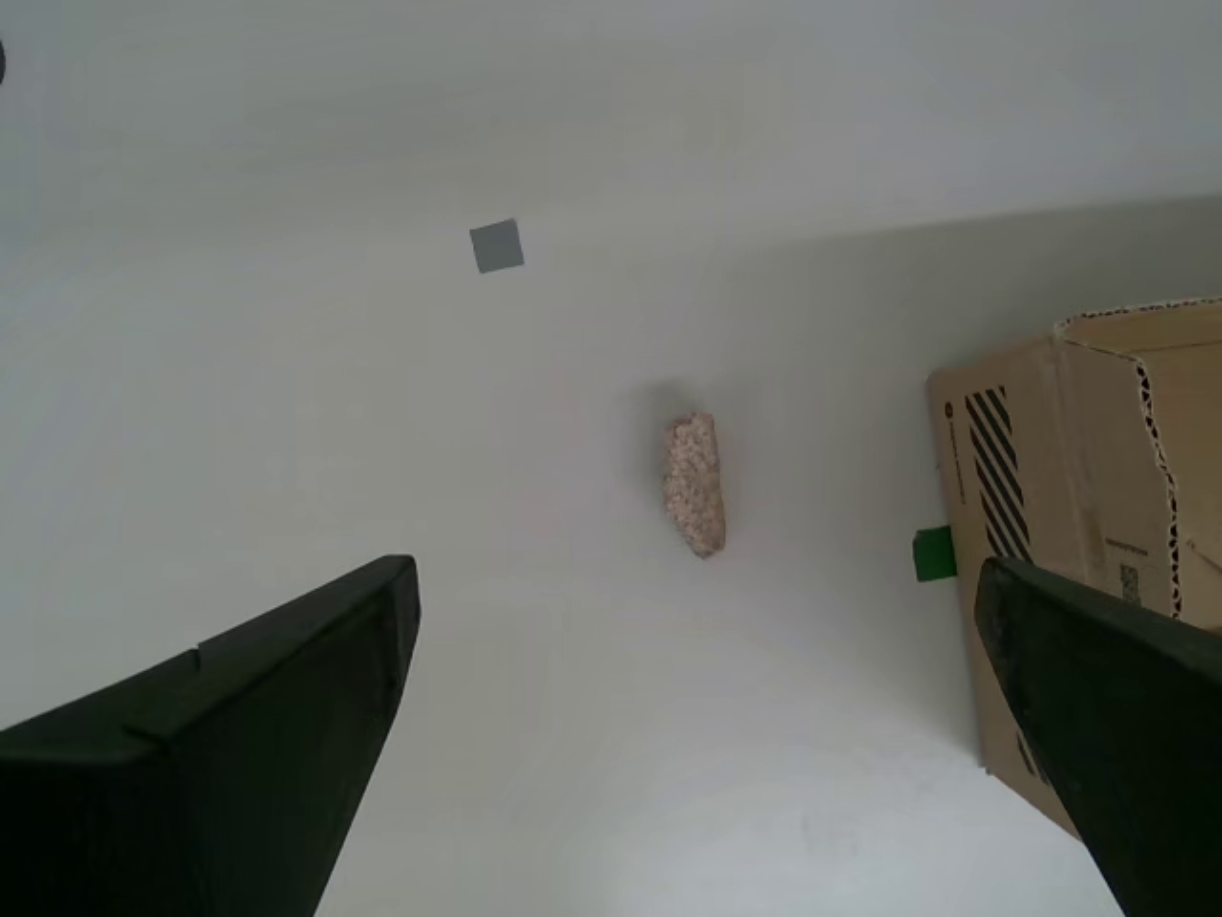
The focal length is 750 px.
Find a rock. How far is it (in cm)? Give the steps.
Pixel: (694, 467)
Opposite edges: (685, 416), (699, 557)
Apparent span = √((699 - 685)² + (557 - 416)²) = 142 px
True span ≈ 6.7 cm
Distance = focal length · true span / apparent span = 750 · 6.7 / 142 = 35.4 cm
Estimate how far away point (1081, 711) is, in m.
0.09
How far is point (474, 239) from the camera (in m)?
0.37
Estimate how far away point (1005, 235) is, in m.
0.37
